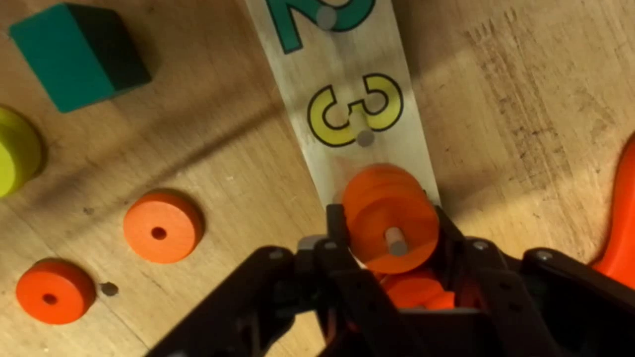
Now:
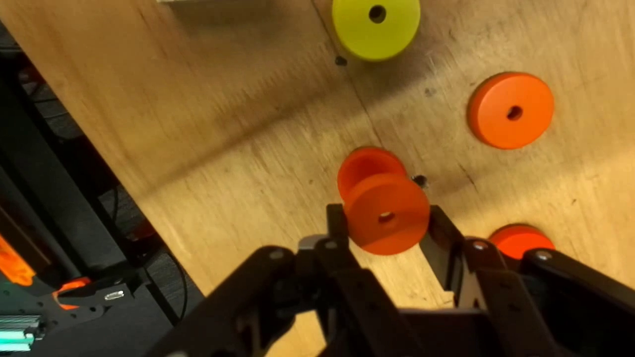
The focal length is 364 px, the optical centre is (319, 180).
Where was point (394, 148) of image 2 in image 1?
[73, 261]
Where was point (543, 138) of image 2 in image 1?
[210, 246]
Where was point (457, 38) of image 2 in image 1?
[95, 164]
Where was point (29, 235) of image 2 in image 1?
out of view
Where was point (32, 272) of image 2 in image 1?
out of view
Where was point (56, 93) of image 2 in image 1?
out of view
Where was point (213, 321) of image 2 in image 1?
on the gripper
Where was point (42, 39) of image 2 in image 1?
out of view
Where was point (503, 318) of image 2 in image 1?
on the gripper
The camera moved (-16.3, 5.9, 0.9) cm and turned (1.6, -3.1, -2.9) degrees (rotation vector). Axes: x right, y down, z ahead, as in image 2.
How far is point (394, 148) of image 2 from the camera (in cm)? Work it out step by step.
Same point in image 1: (73, 261)
Lens distortion: small
With the camera's turn undone = (73, 261) rotated by (-1.6, 3.1, 2.9) degrees = (95, 257)
Disparity in x = 95 - 394 = -299 px
Pixels from centre = 95 - 319 = -224 px
Depth = (focal length * move right - pixels from centre * move ahead) / disparity = (364 * (-16.3) - (-224) * 0.9) / (-299) = (-5933.2 - (-201.6)) / (-299) = -5731.6 / (-299) = 19.2 cm
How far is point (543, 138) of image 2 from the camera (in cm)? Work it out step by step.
Same point in image 1: (210, 246)
Lens distortion: small
With the camera's turn undone = (210, 246) rotated by (-1.6, 3.1, 2.9) degrees = (227, 250)
Disparity in x = 227 - 543 = -316 px
Pixels from centre = 227 - 319 = -92 px
Depth = (focal length * move right - pixels from centre * move ahead) / disparity = (364 * (-16.3) - (-92) * 0.9) / (-316) = (-5933.2 - (-82.8)) / (-316) = -5850.4 / (-316) = 18.5 cm
